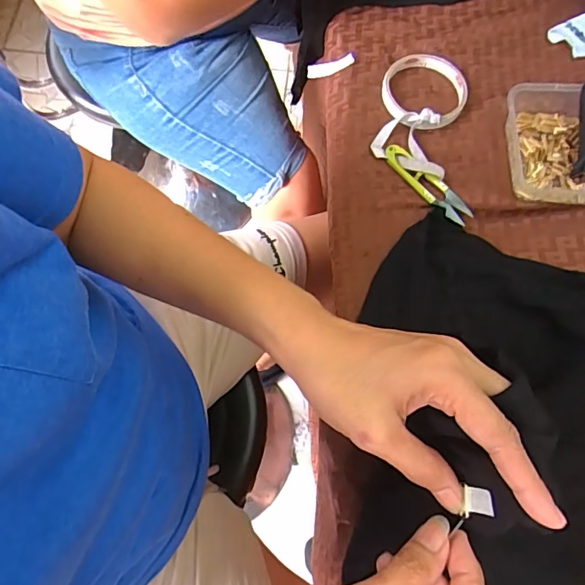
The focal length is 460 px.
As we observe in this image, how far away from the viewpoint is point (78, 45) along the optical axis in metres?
0.63

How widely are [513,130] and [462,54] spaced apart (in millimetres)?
111

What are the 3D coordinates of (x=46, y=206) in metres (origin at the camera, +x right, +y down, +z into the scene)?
(-0.152, -0.053, 0.285)

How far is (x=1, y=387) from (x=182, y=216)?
0.15 m

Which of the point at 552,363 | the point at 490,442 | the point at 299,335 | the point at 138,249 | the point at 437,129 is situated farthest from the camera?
the point at 437,129

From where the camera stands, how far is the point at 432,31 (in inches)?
19.80

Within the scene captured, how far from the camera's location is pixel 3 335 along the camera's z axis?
9.05 inches

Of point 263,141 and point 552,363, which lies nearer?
point 552,363

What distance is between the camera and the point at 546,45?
504 millimetres

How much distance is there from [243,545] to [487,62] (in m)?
0.57

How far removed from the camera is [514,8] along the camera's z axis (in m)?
0.52

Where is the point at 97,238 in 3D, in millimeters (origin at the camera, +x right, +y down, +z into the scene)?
(-134, -37, 316)

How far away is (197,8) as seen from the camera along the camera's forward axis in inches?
16.88

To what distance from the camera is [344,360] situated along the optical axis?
0.781ft

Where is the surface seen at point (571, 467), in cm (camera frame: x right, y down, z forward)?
(22.2, 13.9, 36.7)

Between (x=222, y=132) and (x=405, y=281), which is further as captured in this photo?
(x=222, y=132)

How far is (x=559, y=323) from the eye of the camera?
393 mm

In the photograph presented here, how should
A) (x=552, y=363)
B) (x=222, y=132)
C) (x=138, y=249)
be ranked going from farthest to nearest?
1. (x=222, y=132)
2. (x=552, y=363)
3. (x=138, y=249)

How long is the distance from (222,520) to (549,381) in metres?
0.35

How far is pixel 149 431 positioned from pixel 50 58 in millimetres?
639

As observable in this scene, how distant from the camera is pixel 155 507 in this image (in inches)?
15.07

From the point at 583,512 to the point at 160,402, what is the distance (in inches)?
13.88

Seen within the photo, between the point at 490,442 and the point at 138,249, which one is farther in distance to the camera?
the point at 138,249
